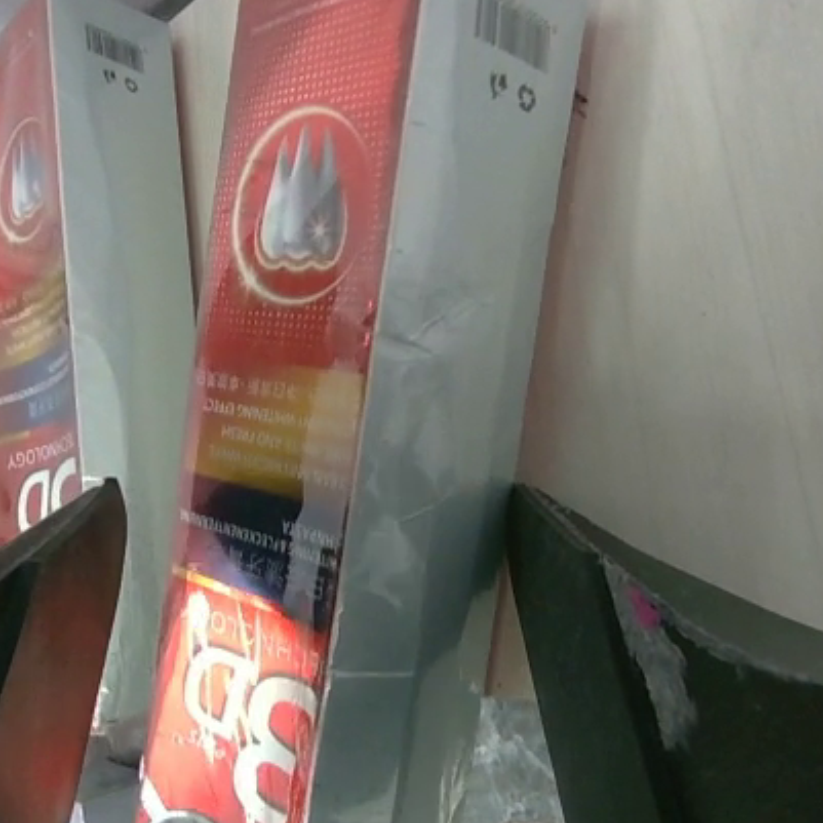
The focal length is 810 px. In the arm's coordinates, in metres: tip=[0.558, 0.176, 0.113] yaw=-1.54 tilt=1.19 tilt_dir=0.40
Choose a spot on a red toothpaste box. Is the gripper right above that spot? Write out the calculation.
Red toothpaste box: pixel (407, 48)
Going straight down, the gripper lands at: (313, 511)
Gap right in the image ≈ 0.038 m
Gap up in the image ≈ 0.067 m
Image right, in the arm's axes = (cos(yaw), sin(yaw)) = (cos(-1.54), sin(-1.54)) = (0.031, -1.000)
Image up, in the arm's axes = (-sin(yaw), cos(yaw)) = (1.000, 0.031)
Move = gap right × image right + gap up × image up = 0.038 × (0.031, -1.000) + 0.067 × (1.000, 0.031) = (0.068, -0.036) m
New position = tip + move = (0.558, 0.176) + (0.068, -0.036) = (0.626, 0.140) m
Distance to move = √(0.068² + (-0.036)²) = 0.077 m
Lined up (within 0.02 m)? 0.077 ≥ 0.02, so no
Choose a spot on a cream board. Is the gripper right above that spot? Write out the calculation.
Cream board: pixel (760, 386)
Going straight down, the gripper lands at: (313, 511)
Gap right in the image ≈ 0.070 m
Gap up in the image ≈ 0.018 m
Image right, in the arm's axes = (cos(yaw), sin(yaw)) = (cos(-1.54), sin(-1.54)) = (0.031, -1.000)
Image up, in the arm's axes = (-sin(yaw), cos(yaw)) = (1.000, 0.031)
Move = gap right × image right + gap up × image up = 0.070 × (0.031, -1.000) + 0.018 × (1.000, 0.031) = (0.020, -0.069) m
New position = tip + move = (0.558, 0.176) + (0.020, -0.069) = (0.578, 0.107) m
Distance to move = √(0.020² + (-0.069)²) = 0.072 m
Lined up (within 0.02 m)? 0.072 ≥ 0.02, so no
